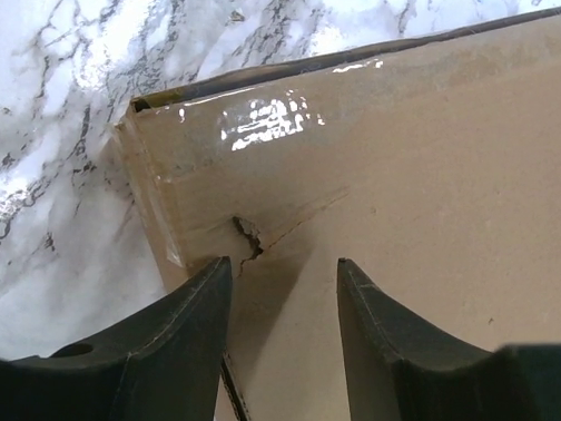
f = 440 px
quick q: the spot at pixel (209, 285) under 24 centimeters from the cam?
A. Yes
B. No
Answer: A.
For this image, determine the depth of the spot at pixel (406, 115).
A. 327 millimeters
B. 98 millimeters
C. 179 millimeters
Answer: C.
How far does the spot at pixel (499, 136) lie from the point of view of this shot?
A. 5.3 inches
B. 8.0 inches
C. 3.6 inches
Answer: B.
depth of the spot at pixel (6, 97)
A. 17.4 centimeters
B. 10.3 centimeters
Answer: A.
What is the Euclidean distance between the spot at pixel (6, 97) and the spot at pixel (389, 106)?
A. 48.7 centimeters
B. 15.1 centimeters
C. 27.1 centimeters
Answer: B.
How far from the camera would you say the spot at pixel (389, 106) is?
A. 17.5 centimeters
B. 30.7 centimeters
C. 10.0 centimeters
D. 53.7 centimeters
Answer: A.
